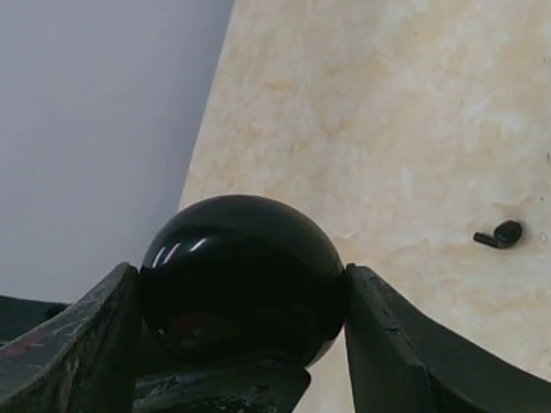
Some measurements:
[request] Distance of the point at x=444, y=240 from the lens?
[reply] Approx. 15.7 inches
[request] Distance of the point at x=349, y=320 from the lens?
[reply] Approx. 5.1 inches
[request] Distance of the point at x=317, y=196 from the lens?
[reply] Approx. 20.5 inches
